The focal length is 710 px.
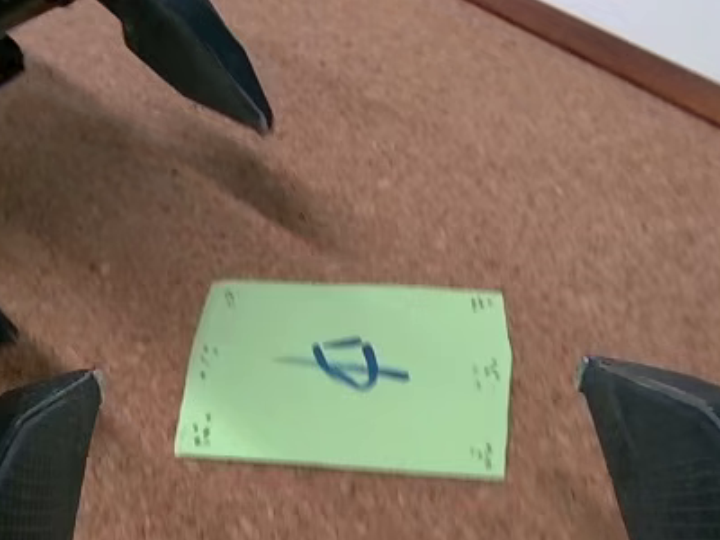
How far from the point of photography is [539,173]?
21.8 centimetres

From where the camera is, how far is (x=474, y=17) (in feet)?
0.926

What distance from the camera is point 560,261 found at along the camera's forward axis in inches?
7.62

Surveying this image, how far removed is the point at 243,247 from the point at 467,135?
0.083m

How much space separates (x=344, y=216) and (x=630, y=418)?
125 mm

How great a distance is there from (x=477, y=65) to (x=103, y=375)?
17.1cm

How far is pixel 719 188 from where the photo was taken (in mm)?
215

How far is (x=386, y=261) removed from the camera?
193 millimetres

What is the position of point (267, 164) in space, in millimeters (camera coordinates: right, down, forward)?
(-29, -33, 221)

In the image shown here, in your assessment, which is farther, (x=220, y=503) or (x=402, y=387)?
(x=402, y=387)

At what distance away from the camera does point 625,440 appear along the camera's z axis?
9.1cm

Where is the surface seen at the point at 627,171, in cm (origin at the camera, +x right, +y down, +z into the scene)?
(7.8, -2.8, 22.0)

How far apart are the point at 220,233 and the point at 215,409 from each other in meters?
0.059

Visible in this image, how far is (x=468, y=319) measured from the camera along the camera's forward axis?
17.9 cm

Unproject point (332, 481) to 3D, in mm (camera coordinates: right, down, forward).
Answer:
(-6, 45, 148)

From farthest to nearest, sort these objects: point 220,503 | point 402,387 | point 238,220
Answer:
point 238,220
point 402,387
point 220,503

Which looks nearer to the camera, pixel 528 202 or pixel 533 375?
pixel 533 375

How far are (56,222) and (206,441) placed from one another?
0.092m

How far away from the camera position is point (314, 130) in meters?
0.233

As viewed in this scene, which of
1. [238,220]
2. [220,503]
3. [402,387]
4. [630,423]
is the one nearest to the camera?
[630,423]

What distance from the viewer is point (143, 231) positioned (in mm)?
200

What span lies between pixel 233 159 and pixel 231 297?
5.9 centimetres

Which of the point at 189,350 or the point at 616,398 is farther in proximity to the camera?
the point at 189,350
